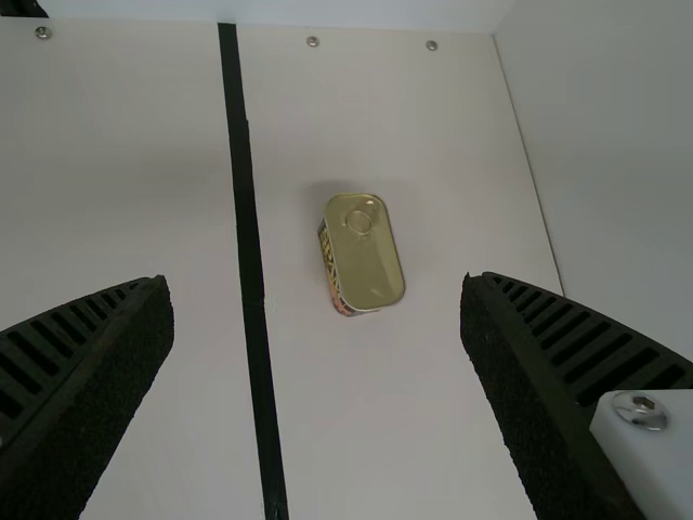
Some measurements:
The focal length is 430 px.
1. how about the tin at (365, 255), is it farther than 10 cm from the camera
Return JSON.
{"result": true}
2. how about the spot at pixel (561, 433), is it farther than 3 cm from the camera
Return JSON.
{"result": true}
3. how about the spot at pixel (201, 289), is it farther than 50 cm from the camera
Return JSON.
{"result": false}
4. how about the spot at pixel (535, 441), is it farther than 10 cm from the camera
Return JSON.
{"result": false}
5. how about the spot at pixel (536, 283), is it farther than 100 cm from the camera
Return JSON.
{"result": false}
6. how about the spot at pixel (127, 168), is it farther than 80 cm from the camera
Return JSON.
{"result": false}
7. How far apart, point to point, are the tin at (365, 255) and the spot at pixel (65, 337)? (in centimetres) Return JSON.
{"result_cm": 27.9}
8. How far do you reckon the spot at pixel (536, 283) is from the spot at pixel (561, 433)? (in centimetres) Return JSON.
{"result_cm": 40.3}
